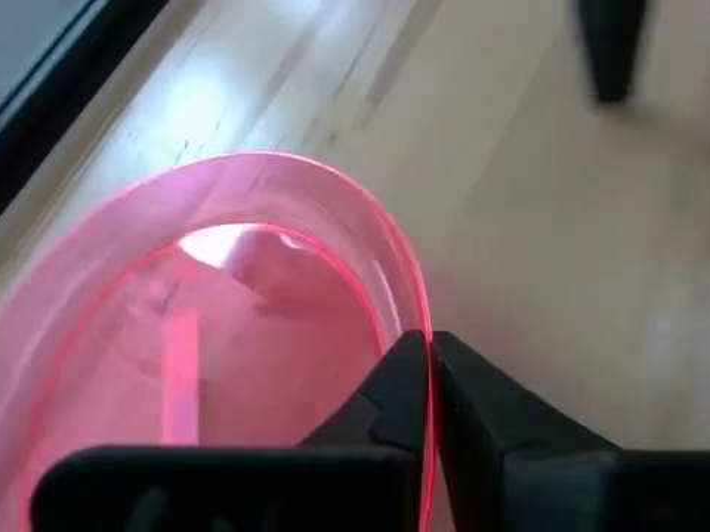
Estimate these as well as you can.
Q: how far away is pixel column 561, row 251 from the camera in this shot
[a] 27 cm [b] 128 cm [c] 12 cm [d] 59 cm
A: c
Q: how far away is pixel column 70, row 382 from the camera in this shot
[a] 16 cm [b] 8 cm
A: a
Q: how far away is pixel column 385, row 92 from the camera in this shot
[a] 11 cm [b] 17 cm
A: b
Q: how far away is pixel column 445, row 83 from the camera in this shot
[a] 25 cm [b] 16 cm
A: b
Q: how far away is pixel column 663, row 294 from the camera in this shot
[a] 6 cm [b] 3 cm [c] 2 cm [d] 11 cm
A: d
